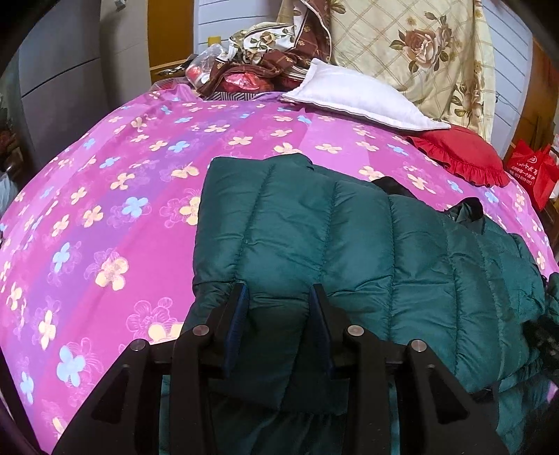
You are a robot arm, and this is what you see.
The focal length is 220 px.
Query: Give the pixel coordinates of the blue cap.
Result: no blue cap in view
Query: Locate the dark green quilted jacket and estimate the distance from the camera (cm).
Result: column 349, row 252, 12.0 cm
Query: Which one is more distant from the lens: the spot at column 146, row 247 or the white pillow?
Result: white pillow
